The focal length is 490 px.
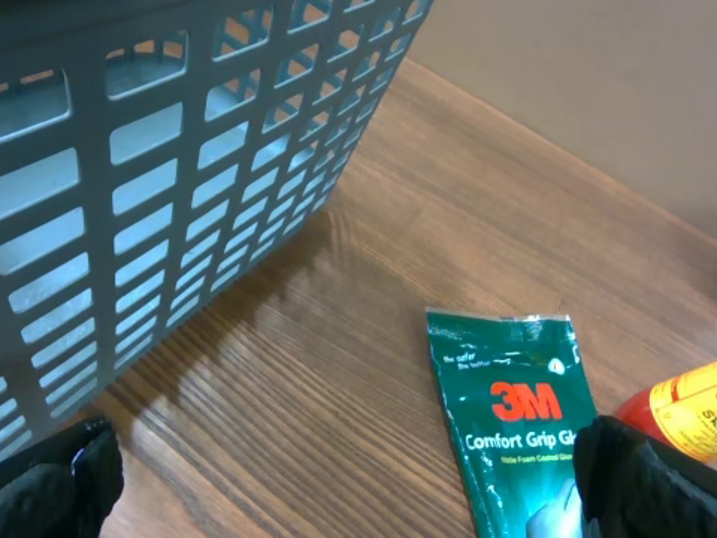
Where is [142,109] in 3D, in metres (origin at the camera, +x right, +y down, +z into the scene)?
(-0.066, -0.049, 0.147)

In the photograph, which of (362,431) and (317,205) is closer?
(362,431)

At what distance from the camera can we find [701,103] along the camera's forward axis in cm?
56.9

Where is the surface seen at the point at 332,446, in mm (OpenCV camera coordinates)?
(-17, 117, 319)

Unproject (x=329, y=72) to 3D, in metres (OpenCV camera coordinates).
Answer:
(-0.014, -0.096, 0.237)

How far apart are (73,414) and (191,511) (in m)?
0.09

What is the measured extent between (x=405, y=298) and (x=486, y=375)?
0.09m

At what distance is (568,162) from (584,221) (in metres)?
0.12

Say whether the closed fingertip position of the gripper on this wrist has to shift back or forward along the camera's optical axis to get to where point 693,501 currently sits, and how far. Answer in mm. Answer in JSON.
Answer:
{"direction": "back", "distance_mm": 28}

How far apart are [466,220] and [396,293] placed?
14.1cm

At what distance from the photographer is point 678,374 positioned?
46.3 centimetres

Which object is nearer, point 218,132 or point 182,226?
point 218,132

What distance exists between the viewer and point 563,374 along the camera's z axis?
0.40 metres

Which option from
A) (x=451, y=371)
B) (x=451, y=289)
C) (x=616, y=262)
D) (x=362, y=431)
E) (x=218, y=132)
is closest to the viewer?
(x=218, y=132)

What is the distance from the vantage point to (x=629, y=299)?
509mm

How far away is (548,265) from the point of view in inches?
19.81

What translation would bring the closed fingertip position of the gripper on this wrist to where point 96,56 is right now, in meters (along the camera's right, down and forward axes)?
(-0.065, -0.088, 0.026)

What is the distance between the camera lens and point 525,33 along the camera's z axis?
24.04 inches

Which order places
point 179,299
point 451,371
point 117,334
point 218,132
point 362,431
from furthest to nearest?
point 451,371, point 362,431, point 179,299, point 117,334, point 218,132

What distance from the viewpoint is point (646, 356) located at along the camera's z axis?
1.521 ft

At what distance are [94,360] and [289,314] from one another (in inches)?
5.81

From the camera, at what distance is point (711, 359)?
491 millimetres

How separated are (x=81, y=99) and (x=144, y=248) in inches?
3.56

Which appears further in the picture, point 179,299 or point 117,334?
point 179,299

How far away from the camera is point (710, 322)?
1.736 ft

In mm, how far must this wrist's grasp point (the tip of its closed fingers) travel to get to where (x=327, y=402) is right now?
249

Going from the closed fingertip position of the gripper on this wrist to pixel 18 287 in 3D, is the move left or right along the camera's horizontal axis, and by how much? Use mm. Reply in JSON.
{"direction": "left", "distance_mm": 110}
